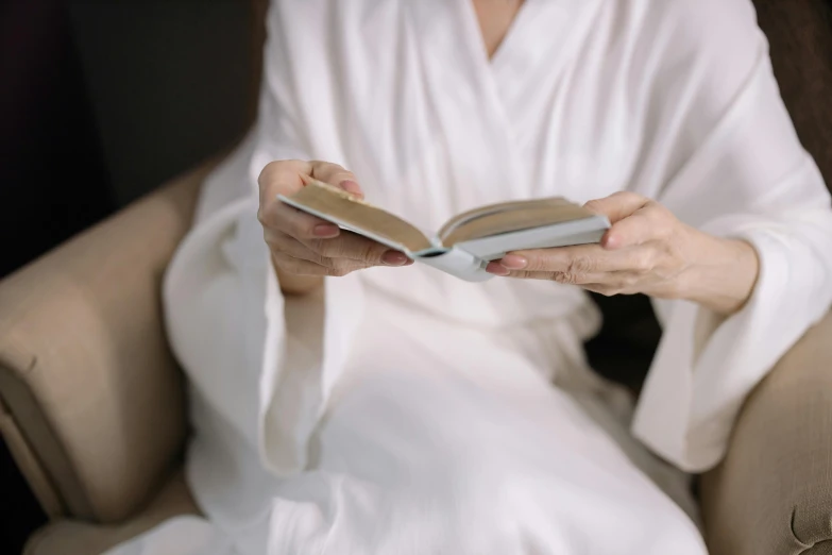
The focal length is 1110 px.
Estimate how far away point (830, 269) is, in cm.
101.8
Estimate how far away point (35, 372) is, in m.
0.966
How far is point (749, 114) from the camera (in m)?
1.045
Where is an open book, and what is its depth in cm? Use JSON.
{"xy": [457, 232], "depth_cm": 78.6}
